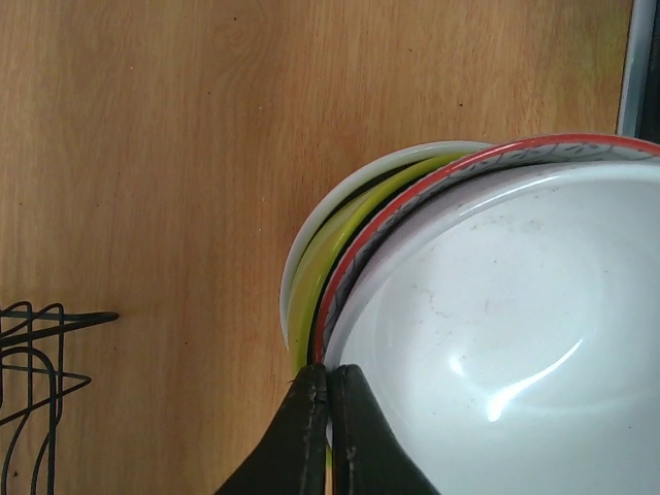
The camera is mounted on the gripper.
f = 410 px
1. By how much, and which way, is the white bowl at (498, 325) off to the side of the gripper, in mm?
55 mm to the right
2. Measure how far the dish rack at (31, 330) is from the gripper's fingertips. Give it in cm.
29.5 cm
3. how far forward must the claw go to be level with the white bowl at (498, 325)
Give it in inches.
1.5 in
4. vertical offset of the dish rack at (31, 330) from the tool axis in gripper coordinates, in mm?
113 mm down
